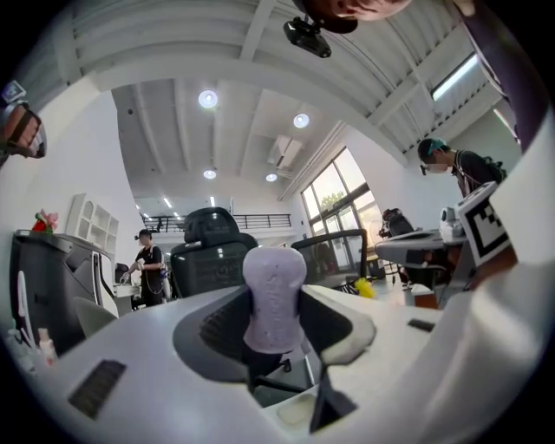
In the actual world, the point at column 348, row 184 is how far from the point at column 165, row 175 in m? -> around 7.45 m
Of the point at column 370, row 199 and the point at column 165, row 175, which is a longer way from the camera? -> the point at column 165, row 175
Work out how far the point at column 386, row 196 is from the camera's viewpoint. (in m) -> around 2.90 m
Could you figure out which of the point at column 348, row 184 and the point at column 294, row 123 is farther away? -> the point at column 348, row 184
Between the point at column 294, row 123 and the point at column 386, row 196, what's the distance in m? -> around 3.51 m
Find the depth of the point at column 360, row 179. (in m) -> around 3.81 m
